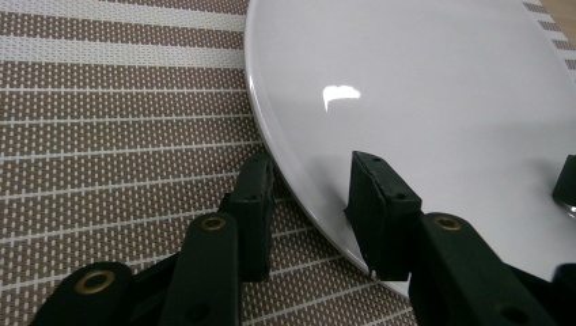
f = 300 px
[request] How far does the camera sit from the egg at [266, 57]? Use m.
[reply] Not in this picture
